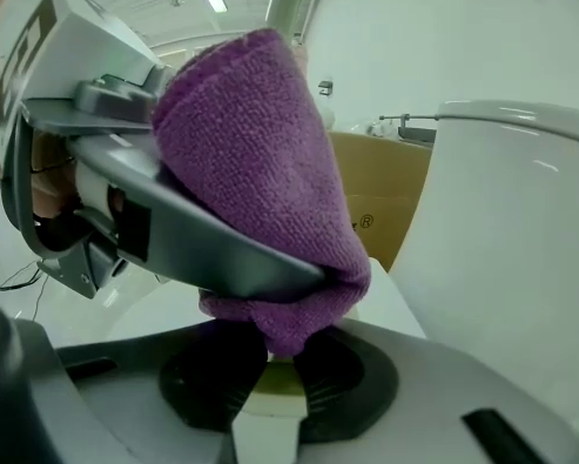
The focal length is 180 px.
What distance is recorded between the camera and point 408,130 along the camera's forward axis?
44.9 cm

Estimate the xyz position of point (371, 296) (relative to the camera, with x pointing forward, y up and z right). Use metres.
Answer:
(0.251, -0.099, 0.126)

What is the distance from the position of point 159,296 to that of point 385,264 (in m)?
0.558

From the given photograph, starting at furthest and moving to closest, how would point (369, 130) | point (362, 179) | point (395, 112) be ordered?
point (395, 112), point (369, 130), point (362, 179)

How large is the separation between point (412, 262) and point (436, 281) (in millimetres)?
68

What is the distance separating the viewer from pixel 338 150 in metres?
0.323

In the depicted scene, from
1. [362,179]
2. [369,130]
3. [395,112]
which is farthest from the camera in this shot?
[395,112]

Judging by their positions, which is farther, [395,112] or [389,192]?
[395,112]

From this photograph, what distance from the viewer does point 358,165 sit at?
34.1cm

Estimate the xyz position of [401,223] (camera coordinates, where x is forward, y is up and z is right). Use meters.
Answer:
(0.423, 0.019, 0.292)

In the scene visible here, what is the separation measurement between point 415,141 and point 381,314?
50.3 centimetres

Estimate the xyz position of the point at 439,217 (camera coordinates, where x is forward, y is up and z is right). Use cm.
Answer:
(22.2, 1.9, 22.6)

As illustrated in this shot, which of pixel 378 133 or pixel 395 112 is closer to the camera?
pixel 378 133

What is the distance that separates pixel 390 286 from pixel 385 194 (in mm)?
217

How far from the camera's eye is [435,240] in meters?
0.232

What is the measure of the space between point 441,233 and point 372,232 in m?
0.214

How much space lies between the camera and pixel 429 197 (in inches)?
9.65

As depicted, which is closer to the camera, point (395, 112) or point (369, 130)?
point (369, 130)

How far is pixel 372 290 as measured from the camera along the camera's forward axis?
0.861 feet

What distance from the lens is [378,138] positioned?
310 millimetres

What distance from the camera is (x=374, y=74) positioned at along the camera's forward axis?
66.2cm

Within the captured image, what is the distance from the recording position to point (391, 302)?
0.237 meters
